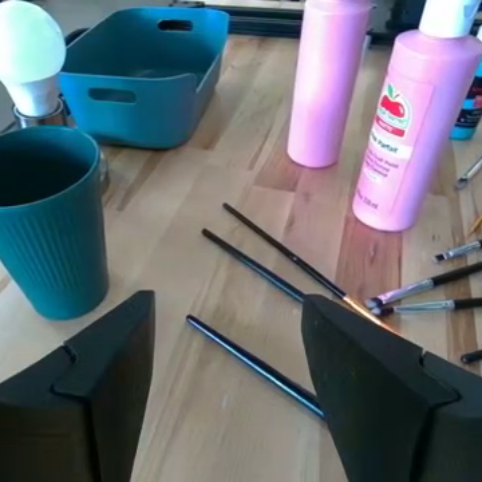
### From the camera's view, the light bulb at [22, 40] is on which side of the pink paint bottle at [438, 52]: right or left?
Options: left | right
left

### Tracing a straight line with your finger from the pink paint bottle at [438, 52] toward the light bulb at [22, 40], do you move left or right?
Options: right | left
left

### Shifting the gripper to the camera's right: is that moving closer to the dark teal cup at [24, 182]?
Options: no | yes
no

### To fix the centring error on the dark teal cup at [24, 182], should the camera be rotated right or left?
Options: right | left
left

